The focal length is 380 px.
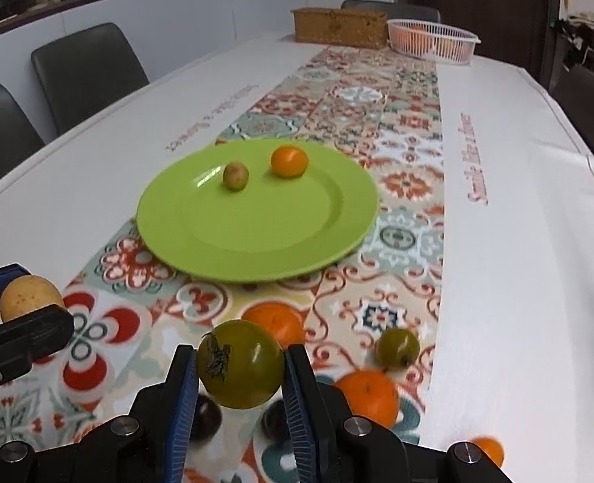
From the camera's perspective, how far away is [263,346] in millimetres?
107

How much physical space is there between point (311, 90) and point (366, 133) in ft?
0.630

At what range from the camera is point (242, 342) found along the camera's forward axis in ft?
0.349

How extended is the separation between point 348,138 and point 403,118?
0.122 meters

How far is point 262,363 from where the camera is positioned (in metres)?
0.105

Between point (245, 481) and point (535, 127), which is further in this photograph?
point (535, 127)

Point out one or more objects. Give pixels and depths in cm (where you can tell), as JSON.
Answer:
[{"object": "small orange", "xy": [487, 451]}, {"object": "tan fruit", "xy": [29, 296], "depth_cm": 11.1}, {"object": "small green tomato", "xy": [397, 348], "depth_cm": 21.2}]

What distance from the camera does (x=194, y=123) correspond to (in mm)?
521

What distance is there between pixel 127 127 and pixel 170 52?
110.8cm

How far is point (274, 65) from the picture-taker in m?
0.764

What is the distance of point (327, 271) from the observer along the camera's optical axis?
0.288 metres

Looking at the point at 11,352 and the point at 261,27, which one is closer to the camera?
the point at 11,352

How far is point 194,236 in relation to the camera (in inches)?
12.32

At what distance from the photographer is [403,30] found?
82.7cm

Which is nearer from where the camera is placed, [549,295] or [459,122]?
[549,295]

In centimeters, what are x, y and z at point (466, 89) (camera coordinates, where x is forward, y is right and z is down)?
(66.6, 35.4, -30.4)

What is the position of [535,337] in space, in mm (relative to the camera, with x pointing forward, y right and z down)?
(237, 184, 69)
